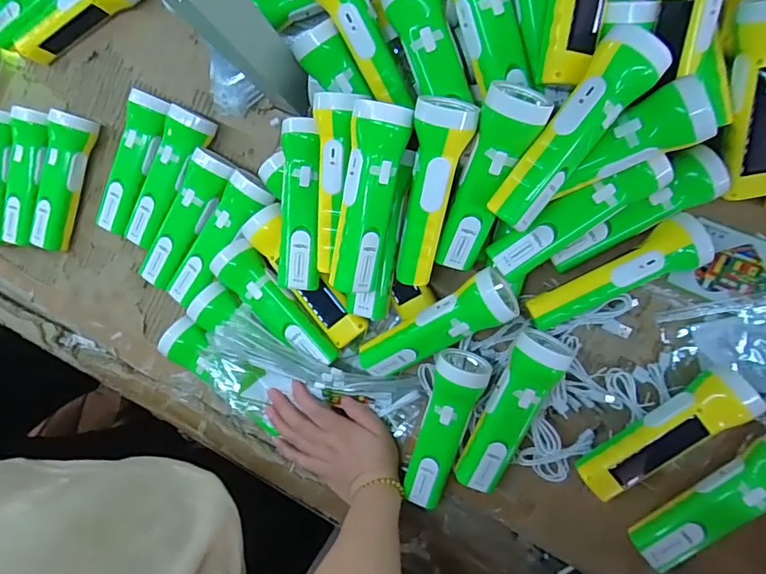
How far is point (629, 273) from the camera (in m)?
0.46
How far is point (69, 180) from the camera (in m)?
0.60
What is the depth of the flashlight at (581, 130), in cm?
39.7
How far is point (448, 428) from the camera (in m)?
0.48
